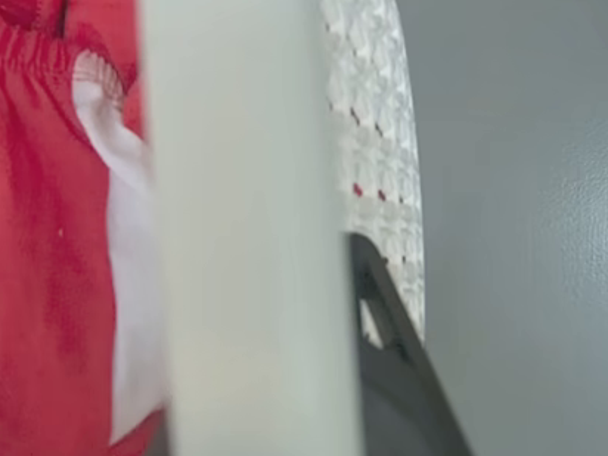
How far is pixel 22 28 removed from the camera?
0.15 m

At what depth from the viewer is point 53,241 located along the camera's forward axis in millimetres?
146

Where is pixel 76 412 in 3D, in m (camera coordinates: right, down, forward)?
(-0.045, 0.037, 0.145)

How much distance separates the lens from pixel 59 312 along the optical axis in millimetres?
144

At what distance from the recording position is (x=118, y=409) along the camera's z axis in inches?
5.83

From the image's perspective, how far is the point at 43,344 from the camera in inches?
5.57

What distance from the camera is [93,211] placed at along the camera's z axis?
0.15 m

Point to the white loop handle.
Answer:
(217, 39)

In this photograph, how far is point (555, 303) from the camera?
0.603 feet

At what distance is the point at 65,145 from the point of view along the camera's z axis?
0.15 m

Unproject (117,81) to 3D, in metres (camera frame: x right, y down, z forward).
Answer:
(-0.041, -0.033, 0.160)
